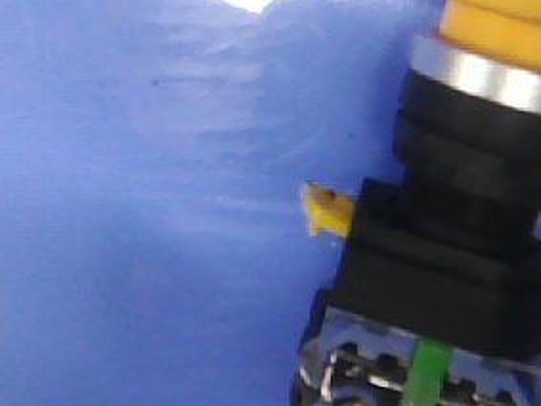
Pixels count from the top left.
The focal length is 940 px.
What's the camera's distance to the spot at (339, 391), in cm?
around 13.6 cm
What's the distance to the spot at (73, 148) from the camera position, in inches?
around 6.4 in
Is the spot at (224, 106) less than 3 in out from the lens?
no
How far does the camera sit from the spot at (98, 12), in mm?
around 158 mm
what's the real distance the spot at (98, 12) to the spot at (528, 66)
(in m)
around 0.074 m
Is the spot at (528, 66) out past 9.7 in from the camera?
no
